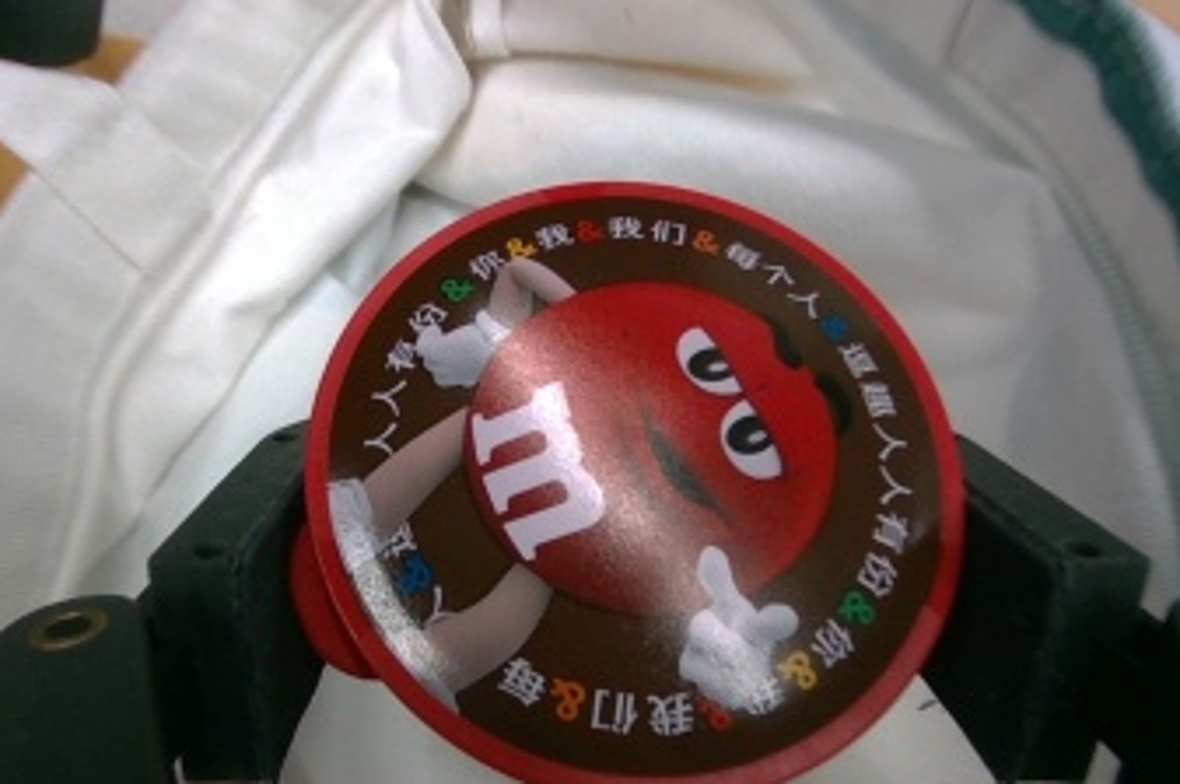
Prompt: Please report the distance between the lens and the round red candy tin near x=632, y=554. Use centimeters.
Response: 7.3 centimeters

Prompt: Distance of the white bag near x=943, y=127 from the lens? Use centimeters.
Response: 14.7 centimeters

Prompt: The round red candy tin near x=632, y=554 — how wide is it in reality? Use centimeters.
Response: 6.5 centimeters

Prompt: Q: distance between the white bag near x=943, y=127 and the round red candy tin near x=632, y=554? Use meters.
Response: 0.123 meters

